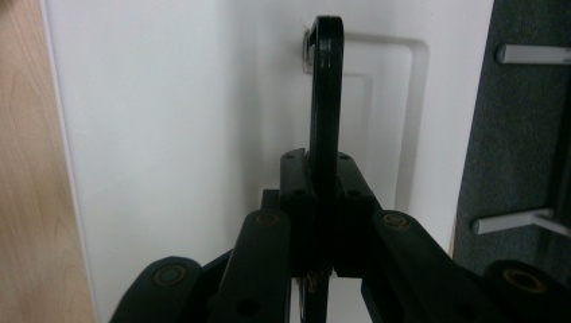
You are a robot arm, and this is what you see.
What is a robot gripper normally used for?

It is used to grasp, hold and move objects.

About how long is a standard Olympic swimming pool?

50 metres

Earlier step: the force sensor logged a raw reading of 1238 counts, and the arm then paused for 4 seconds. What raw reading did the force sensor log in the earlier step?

The force sensor logged a raw reading of 1238 counts.

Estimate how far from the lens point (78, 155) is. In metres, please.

0.174 m

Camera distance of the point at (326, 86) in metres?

0.080 m

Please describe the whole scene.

A black gripper reaches over a white panel that has a recessed outline on it, with a long black piece between its jaws. A light wood surface runs along the left side. On the right there is a dark floor with grey metal legs.

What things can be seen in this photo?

There is a black gripper, a long black piece between its jaws, a white panel with a recessed outline, a light wood surface, a dark floor and some grey metal legs.

